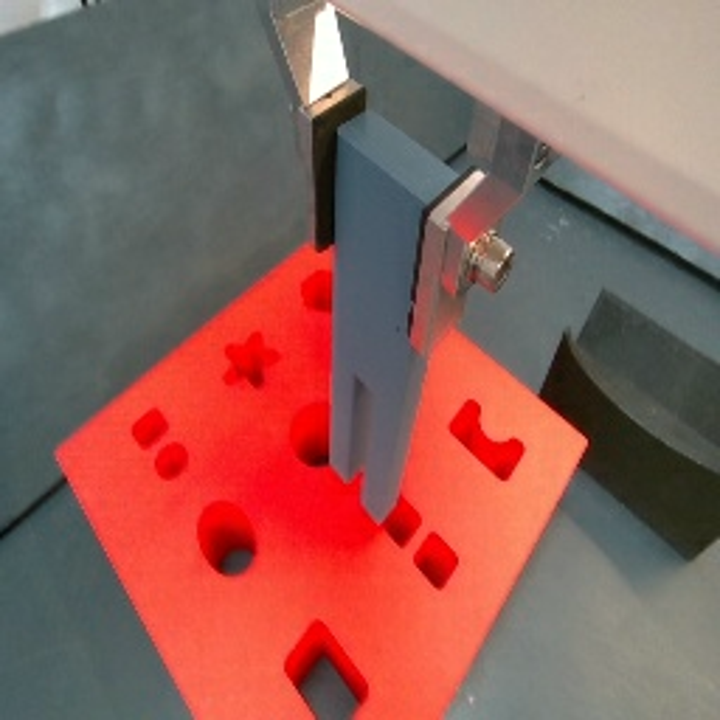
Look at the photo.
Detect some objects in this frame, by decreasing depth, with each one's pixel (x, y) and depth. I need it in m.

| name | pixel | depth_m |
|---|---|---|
| black curved block | [645, 403] | 0.335 |
| red board with holes | [209, 487] | 0.250 |

